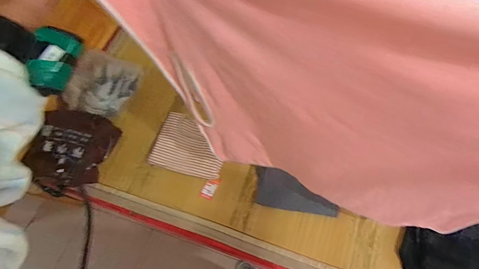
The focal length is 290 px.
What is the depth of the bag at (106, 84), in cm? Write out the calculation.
Endpoints: (103, 51), (73, 110)
True size ≈ 28.1 cm
Size in pixels = √((103 - 73)² + (110 - 51)²) = 66 px
Depth = focal length × true size / size in pixels = 290 × 28.1 / 66 = 123.5 cm
